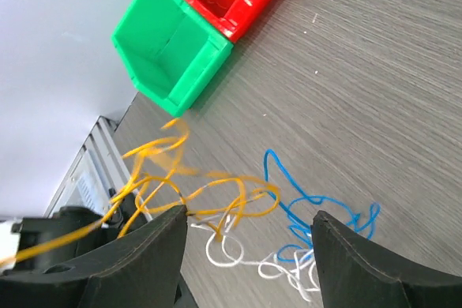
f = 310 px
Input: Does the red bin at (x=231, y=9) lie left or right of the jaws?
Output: Left.
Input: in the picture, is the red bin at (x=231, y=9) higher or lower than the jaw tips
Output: Higher.
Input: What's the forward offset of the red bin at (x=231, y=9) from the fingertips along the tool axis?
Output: 29.8 centimetres.
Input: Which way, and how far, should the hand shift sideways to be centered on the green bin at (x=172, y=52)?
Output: 12.9 centimetres to the left.
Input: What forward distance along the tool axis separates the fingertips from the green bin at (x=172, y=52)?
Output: 38.8 centimetres.
